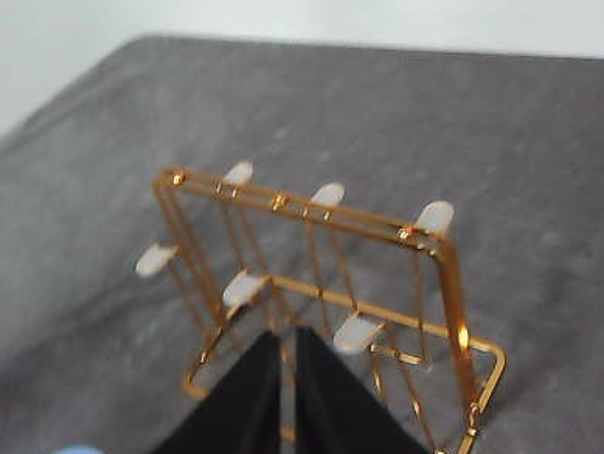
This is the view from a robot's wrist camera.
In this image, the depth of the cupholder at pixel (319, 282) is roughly 601 millimeters.
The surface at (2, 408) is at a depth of 611 millimeters.
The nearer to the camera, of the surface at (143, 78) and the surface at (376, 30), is the surface at (376, 30).
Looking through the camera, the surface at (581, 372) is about 484 millimeters away.
